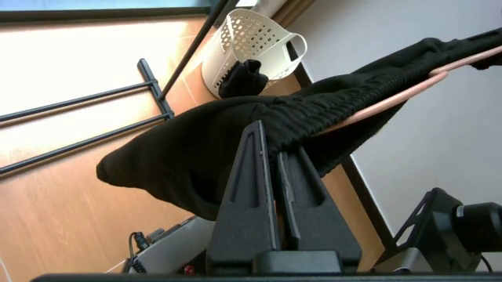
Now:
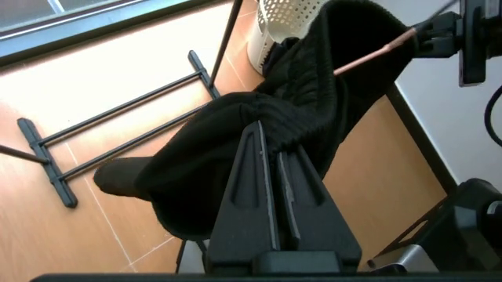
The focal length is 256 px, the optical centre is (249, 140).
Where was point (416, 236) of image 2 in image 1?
[411, 240]
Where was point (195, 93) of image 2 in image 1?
[143, 104]
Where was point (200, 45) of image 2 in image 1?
[151, 55]
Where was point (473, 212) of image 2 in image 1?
[446, 216]
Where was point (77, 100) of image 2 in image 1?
out of view
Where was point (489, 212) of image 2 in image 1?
[458, 215]
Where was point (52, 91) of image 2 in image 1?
out of view
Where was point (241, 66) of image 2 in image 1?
[193, 84]
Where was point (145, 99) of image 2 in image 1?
[80, 103]
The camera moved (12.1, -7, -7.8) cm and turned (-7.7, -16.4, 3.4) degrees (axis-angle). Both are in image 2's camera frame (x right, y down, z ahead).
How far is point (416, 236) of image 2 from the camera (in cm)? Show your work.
In image 1: (411, 240)
Lens distortion: small
With the camera's turn undone = (411, 240) rotated by (7.7, 16.4, -3.4) degrees = (535, 209)
Shift in x = 535 - 416 = 119 px
Pixels from centre = 535 - 249 = 286 px
Depth = (focal length × move right - pixels from centre × move ahead) / shift = (256 × 12.1 - 286 × (-7.8)) / 119 = (3097.6 - (-2230.8)) / 119 = 5328.4 / 119 = 44.8 cm
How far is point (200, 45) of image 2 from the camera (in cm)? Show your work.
In image 1: (151, 55)
Lens distortion: small
With the camera's turn undone = (151, 55) rotated by (7.7, 16.4, -3.4) degrees = (220, 26)
Shift in x = 220 - 200 = 20 px
Pixels from centre = 220 - 249 = -29 px
Depth = (focal length × move right - pixels from centre × move ahead) / shift = (256 × 12.1 - (-29) × (-7.8)) / 20 = (3097.6 - 226.2) / 20 = 2871.4 / 20 = 143.6 cm
